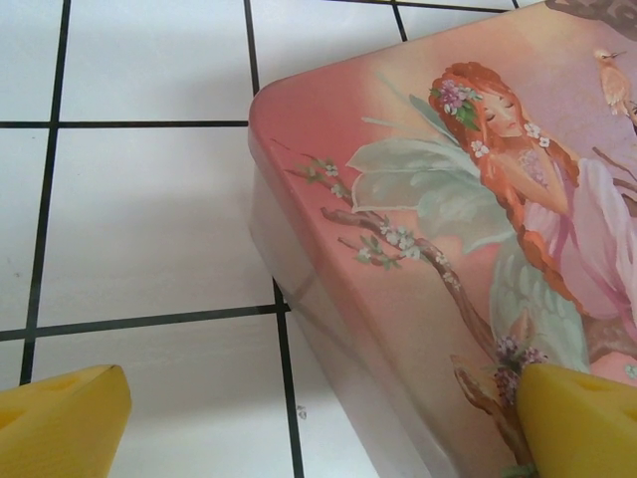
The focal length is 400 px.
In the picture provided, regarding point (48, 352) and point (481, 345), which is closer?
point (481, 345)

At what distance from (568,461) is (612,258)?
63 mm

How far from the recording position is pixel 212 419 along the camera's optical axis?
0.510 feet

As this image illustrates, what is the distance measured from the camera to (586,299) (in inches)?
4.17

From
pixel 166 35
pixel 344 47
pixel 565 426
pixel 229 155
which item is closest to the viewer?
pixel 565 426

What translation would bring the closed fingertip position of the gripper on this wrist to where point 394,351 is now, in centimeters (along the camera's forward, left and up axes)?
(0.0, -1.7, 0.8)

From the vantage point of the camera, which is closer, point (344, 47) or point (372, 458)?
point (372, 458)

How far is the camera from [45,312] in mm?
158

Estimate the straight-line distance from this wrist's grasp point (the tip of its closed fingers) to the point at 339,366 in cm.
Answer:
4.5

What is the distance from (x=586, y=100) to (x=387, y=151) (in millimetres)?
80

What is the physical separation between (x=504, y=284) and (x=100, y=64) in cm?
21.9

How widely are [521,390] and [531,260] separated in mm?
35

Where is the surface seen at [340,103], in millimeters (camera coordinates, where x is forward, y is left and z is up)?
(118, -7, 41)

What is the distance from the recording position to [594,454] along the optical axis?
0.07 m

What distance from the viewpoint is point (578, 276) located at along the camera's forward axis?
10.8 cm

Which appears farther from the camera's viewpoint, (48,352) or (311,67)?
(311,67)

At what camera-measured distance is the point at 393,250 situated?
0.10 m

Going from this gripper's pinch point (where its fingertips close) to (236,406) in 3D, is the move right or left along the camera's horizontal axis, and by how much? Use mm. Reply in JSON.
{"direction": "left", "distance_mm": 34}

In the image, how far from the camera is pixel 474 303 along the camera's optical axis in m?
0.10

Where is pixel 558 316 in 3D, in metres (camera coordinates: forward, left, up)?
(0.102, -0.064, -0.020)

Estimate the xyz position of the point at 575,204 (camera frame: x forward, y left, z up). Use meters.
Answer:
(0.118, -0.078, 0.011)

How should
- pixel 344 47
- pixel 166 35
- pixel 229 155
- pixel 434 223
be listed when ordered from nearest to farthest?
pixel 434 223
pixel 229 155
pixel 166 35
pixel 344 47

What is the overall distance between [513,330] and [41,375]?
0.17 metres

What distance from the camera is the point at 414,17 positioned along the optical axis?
0.862 feet

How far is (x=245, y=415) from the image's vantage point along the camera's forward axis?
158 mm

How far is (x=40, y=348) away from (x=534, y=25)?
228 mm

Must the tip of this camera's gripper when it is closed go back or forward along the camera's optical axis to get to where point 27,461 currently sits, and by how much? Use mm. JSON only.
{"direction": "back", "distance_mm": 29}
